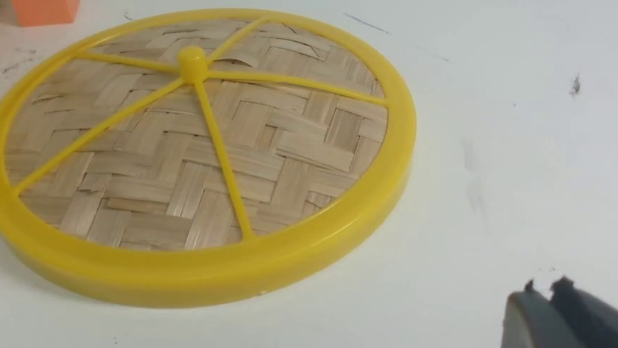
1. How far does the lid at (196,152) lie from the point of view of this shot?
approximately 29.8cm
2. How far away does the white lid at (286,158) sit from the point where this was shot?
The camera can't see the white lid from here.
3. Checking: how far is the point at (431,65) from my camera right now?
approximately 38.8cm
